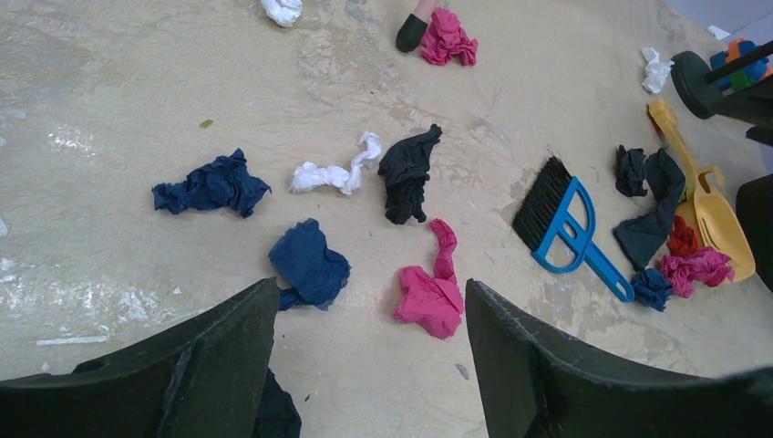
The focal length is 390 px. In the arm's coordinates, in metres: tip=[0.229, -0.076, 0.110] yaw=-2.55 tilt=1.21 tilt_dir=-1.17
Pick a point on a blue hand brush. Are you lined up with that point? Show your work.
Blue hand brush: pixel (543, 218)
Where the gripper would land, going straight down: (301, 310)
Error right in the picture ≈ 0.212 m
Error up in the picture ≈ 0.091 m
Picture right, in the arm's axes = (cos(yaw), sin(yaw)) = (cos(-2.55), sin(-2.55)) = (-0.830, -0.558)
Picture up, in the arm's axes = (-sin(yaw), cos(yaw)) = (0.558, -0.830)
Move = error right × picture right + error up × picture up = 0.212 × (-0.830, -0.558) + 0.091 × (0.558, -0.830) = (-0.125, -0.194) m
Goal = tip + move = (0.229, -0.076) + (-0.125, -0.194) = (0.104, -0.270) m
Distance to move = √((-0.125)² + (-0.194)²) = 0.231 m
Lined up (within 0.02 m)? 0.231 ≥ 0.02, so no
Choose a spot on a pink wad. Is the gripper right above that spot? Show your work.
Pink wad: pixel (430, 307)
Where the gripper would land, going straight down: (301, 310)
Error right in the picture ≈ 0.083 m
Error up in the picture ≈ 0.005 m
Picture right, in the arm's axes = (cos(yaw), sin(yaw)) = (cos(-2.55), sin(-2.55)) = (-0.830, -0.558)
Picture up, in the arm's axes = (-sin(yaw), cos(yaw)) = (0.558, -0.830)
Move = error right × picture right + error up × picture up = 0.083 × (-0.830, -0.558) + 0.005 × (0.558, -0.830) = (-0.066, -0.050) m
Goal = tip + move = (0.229, -0.076) + (-0.066, -0.050) = (0.163, -0.126) m
Distance to move = √((-0.066)² + (-0.050)²) = 0.083 m
Lined up (within 0.02 m)? 0.083 ≥ 0.02, so no
